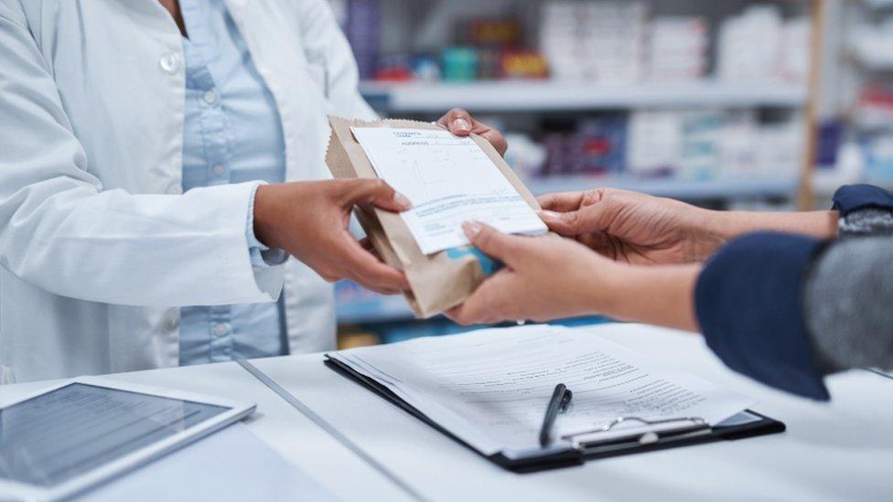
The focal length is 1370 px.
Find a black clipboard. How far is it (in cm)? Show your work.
Pixel: (587, 449)
Edge pixels: (324, 361), (781, 431)
Apparent size = √((781 - 324)² + (431 - 361)²) = 462 px
True size ≈ 32.4 cm
Depth = focal length · true size / apparent size = 1370 · 32.4 / 462 = 96.1 cm
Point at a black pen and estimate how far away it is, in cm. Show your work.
Pixel: (554, 411)
Edge pixels: (541, 445), (564, 384)
Apparent size = √((564 - 541)² + (445 - 384)²) = 65 px
True size ≈ 4.7 cm
Depth = focal length · true size / apparent size = 1370 · 4.7 / 65 = 99.1 cm
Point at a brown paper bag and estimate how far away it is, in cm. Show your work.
Pixel: (395, 235)
Edge pixels: (331, 116), (463, 299)
Apparent size = √((463 - 331)² + (299 - 116)²) = 226 px
True size ≈ 16.4 cm
Depth = focal length · true size / apparent size = 1370 · 16.4 / 226 = 99.4 cm
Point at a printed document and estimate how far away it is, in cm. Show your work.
Pixel: (527, 377)
Edge pixels: (329, 355), (750, 402)
Apparent size = √((750 - 329)² + (402 - 355)²) = 424 px
True size ≈ 33.0 cm
Depth = focal length · true size / apparent size = 1370 · 33.0 / 424 = 106.6 cm
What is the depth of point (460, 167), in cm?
109.2
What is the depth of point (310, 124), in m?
1.32
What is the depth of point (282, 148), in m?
1.29
